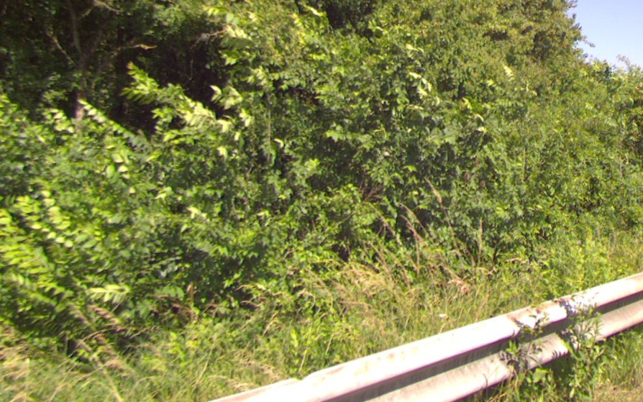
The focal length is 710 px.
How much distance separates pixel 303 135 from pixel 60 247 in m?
3.09

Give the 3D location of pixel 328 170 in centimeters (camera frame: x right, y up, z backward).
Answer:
(10, 35, -853)

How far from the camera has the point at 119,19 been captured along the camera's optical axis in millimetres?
8532

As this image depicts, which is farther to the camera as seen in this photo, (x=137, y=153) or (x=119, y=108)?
(x=119, y=108)

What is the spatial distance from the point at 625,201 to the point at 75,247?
870 centimetres

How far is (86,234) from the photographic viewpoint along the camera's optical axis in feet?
18.7

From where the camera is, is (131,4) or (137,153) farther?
(131,4)

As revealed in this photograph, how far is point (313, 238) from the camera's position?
21.7 ft

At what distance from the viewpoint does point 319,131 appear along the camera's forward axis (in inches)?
295

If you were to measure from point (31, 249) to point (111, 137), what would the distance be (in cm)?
166

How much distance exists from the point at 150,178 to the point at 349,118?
203 centimetres

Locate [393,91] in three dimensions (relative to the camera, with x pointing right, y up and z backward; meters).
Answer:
(0.74, 1.07, -7.23)

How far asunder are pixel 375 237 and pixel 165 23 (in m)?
3.41

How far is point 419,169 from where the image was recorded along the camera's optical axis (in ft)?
23.2

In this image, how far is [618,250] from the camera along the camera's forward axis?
9050 millimetres

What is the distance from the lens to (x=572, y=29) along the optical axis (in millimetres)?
21017

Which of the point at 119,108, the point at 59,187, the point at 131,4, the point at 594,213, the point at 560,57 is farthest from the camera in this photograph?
the point at 560,57

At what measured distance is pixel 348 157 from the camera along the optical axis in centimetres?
754

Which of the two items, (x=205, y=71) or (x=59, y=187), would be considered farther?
(x=205, y=71)

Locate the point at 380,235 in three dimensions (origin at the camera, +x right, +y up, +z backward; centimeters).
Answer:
(57, -31, -676)

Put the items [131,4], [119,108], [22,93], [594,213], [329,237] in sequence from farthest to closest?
[594,213] > [119,108] > [22,93] > [131,4] > [329,237]

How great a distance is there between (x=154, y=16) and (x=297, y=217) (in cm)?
298

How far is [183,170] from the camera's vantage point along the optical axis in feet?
20.7
